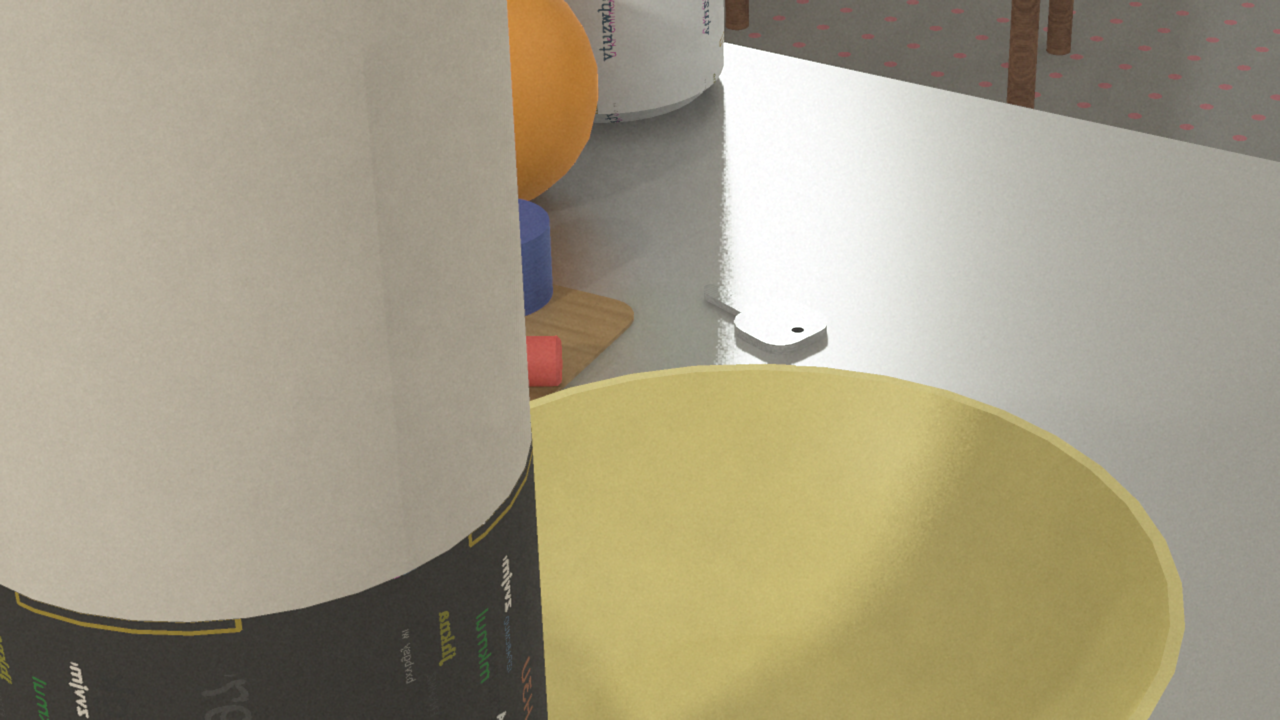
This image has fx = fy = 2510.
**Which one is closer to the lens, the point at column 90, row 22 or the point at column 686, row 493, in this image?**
point at column 90, row 22

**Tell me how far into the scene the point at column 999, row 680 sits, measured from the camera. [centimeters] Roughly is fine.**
55

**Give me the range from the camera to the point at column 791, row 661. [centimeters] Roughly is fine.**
57

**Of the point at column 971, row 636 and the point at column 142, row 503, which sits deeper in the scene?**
point at column 971, row 636

